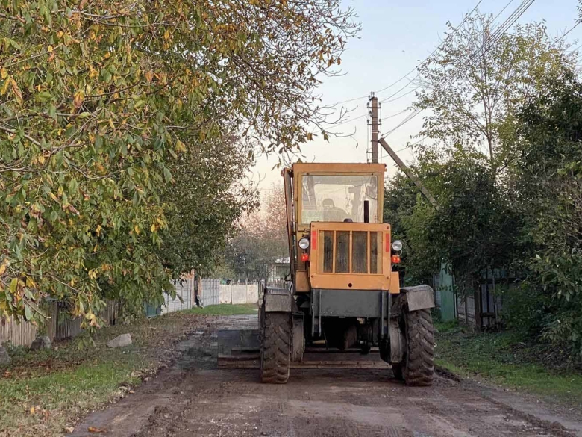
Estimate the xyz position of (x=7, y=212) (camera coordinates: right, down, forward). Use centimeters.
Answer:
(-282, -6, 794)

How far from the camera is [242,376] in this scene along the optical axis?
44.1ft

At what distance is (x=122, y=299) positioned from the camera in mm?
18200

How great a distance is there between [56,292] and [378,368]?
774 centimetres

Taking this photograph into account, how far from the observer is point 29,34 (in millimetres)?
7940

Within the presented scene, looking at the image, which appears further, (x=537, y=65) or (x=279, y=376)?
(x=537, y=65)

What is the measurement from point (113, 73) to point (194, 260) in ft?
47.7

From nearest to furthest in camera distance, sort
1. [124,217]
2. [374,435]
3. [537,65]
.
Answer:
1. [374,435]
2. [124,217]
3. [537,65]

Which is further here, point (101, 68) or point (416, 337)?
point (416, 337)

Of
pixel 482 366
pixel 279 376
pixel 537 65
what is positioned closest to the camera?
pixel 279 376

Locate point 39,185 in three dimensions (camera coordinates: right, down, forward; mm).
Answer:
(-2321, -303, 7344)

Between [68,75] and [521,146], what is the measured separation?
470 inches

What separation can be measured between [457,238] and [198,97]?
35.0 feet

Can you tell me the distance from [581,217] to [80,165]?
28.8 ft

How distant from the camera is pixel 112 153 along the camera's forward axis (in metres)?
7.37

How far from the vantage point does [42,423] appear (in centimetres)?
854

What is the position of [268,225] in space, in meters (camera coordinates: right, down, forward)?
(-2.14, 0.63, 75.35)

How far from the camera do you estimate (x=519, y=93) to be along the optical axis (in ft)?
84.9

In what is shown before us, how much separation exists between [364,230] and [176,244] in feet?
29.2

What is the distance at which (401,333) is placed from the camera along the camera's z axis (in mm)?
12659

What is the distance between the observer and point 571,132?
16019 mm

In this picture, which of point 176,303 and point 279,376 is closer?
point 279,376

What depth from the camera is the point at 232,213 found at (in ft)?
76.4
